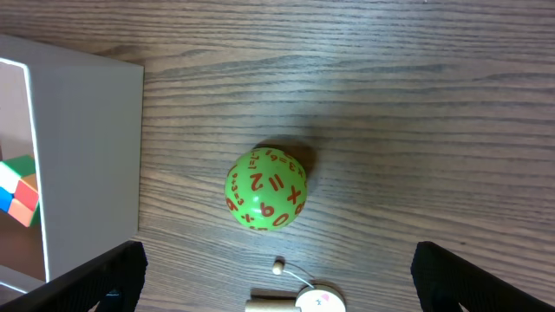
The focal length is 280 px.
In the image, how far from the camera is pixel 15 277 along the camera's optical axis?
0.24m

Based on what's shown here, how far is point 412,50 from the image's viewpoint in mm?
205

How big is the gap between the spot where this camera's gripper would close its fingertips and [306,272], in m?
0.21

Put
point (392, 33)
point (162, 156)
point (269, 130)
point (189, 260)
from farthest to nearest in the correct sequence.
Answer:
point (189, 260)
point (162, 156)
point (269, 130)
point (392, 33)

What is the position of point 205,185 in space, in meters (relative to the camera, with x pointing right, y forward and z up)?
(-0.068, 0.279, -0.031)

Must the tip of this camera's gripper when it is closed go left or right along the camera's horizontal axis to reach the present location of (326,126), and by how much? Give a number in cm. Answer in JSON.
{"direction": "right", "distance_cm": 4.3}

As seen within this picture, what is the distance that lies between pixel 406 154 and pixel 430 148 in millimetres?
18

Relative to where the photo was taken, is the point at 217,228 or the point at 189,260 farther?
the point at 189,260

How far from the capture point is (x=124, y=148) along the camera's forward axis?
0.25m

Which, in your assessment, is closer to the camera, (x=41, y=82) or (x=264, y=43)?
(x=41, y=82)

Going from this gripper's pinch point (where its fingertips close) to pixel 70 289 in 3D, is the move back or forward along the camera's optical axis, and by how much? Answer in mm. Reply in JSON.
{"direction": "back", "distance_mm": 32}

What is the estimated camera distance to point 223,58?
0.780 ft

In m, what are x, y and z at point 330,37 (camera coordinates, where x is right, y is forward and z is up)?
(0.043, 0.215, 0.090)

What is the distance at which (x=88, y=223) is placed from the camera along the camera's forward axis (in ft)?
0.77

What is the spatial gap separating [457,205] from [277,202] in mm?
153

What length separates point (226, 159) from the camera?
26.5 cm

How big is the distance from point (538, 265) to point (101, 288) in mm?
310

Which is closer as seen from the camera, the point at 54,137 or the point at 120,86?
the point at 54,137

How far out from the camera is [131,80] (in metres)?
0.24

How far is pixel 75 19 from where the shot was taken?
25.9cm

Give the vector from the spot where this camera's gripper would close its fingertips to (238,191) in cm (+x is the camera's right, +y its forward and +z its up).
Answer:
(-2.5, 10.6, 0.9)

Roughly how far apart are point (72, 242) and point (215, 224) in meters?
0.12

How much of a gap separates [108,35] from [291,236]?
0.832ft

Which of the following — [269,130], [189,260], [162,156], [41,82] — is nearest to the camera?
[41,82]

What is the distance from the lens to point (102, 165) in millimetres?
233

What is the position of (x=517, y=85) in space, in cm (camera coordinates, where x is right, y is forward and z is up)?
(17.1, 19.6, 4.9)

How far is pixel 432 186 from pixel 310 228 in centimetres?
11.2
